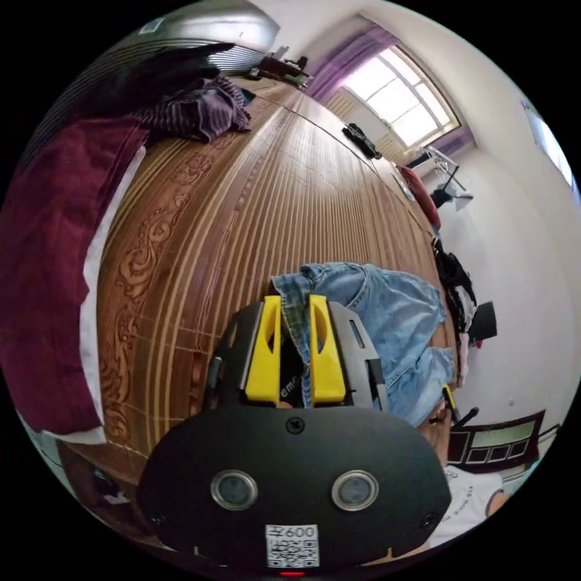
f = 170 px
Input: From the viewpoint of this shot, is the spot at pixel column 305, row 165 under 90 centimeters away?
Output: Yes
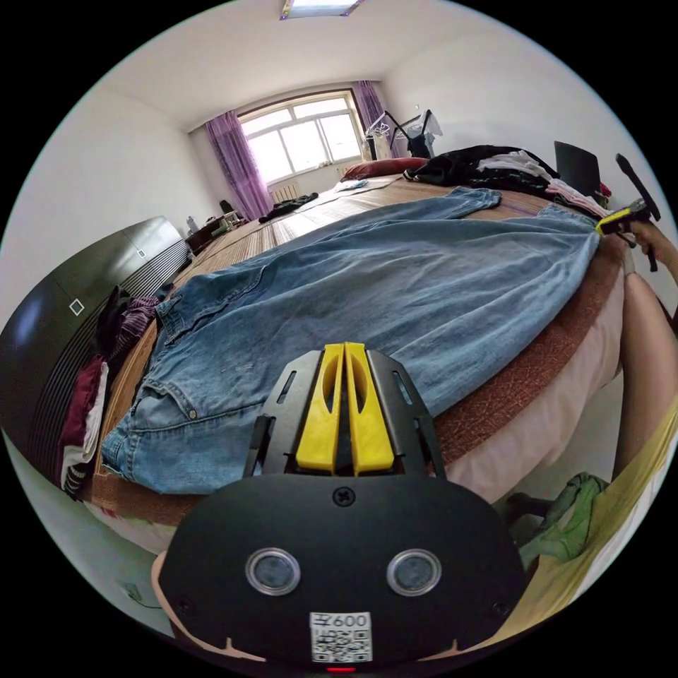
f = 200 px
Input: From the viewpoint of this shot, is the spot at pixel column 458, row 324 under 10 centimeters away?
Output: No
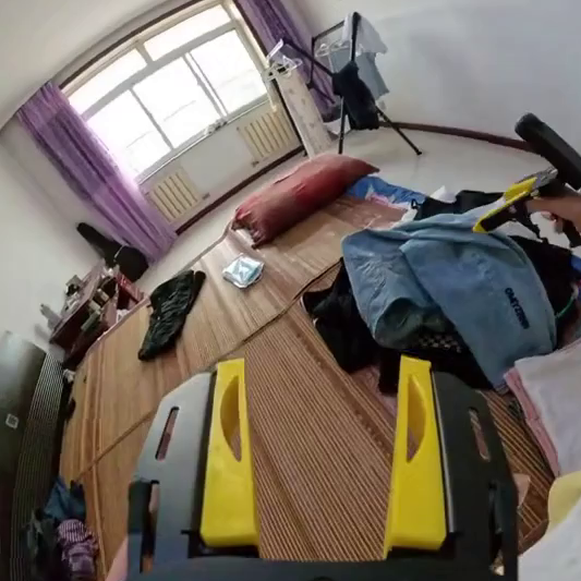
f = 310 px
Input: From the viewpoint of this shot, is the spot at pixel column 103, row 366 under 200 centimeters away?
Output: Yes
